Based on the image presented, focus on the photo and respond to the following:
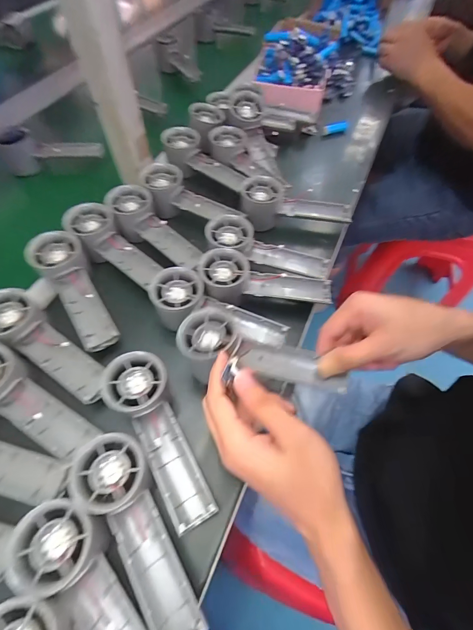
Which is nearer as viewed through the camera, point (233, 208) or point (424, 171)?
point (233, 208)

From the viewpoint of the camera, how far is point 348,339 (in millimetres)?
297

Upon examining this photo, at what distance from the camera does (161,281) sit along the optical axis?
0.363 m

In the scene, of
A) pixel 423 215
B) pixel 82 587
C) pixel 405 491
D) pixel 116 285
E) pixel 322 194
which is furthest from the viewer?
pixel 423 215

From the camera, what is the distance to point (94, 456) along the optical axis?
0.270 metres

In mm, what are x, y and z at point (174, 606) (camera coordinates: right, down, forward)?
(-48, 225, 245)

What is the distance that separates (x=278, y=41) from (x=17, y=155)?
0.503 meters

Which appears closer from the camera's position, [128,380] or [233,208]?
[128,380]

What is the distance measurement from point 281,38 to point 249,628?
1302 mm

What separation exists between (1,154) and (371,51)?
871mm

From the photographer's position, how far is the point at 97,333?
35.3 centimetres

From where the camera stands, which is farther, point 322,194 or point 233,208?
point 322,194

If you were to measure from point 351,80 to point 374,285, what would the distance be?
1.855ft

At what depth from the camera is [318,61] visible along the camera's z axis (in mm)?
600

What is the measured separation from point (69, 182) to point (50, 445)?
50.8 cm

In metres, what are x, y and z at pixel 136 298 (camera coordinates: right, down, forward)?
(-0.121, -0.020, 0.384)

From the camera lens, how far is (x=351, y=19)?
0.787 m

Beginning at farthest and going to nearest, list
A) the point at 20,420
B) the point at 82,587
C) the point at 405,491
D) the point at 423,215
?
the point at 423,215 → the point at 405,491 → the point at 20,420 → the point at 82,587

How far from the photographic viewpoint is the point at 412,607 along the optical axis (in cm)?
36.2

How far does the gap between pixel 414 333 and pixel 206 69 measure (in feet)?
3.003

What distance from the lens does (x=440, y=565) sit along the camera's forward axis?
38.8 centimetres

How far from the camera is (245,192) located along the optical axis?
0.440 metres

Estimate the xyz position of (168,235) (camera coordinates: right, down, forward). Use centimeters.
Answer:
(-9.1, -10.7, 42.9)
